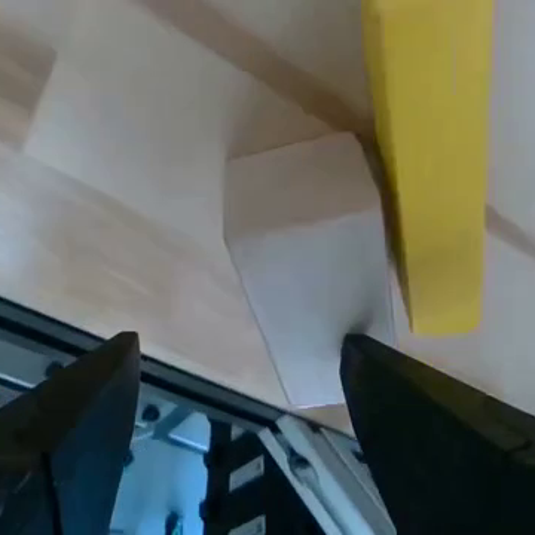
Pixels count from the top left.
Work out how far the pale wood block at (305, 240) is from the yellow bar at (427, 36). (Unit: cm) No need to be exact. Tell me briefly.
Answer: Just about 4 cm.
What is the distance between the camera and the pale wood block at (305, 240) (cm)? No need to be exact. Tell me briefly.
Answer: I'd say 8 cm.
6 cm: is the pale wood block at (305, 240) wider than that? (Y/N)
Answer: N.
The pale wood block at (305, 240) — real length (cm)? No need to be exact. Tell me briefly.
Answer: 5 cm end to end.
Give me the range from the camera to the yellow bar. (Unit: cm) No need to be exact. Tell me briefly.
Answer: Roughly 6 cm from the viewpoint.
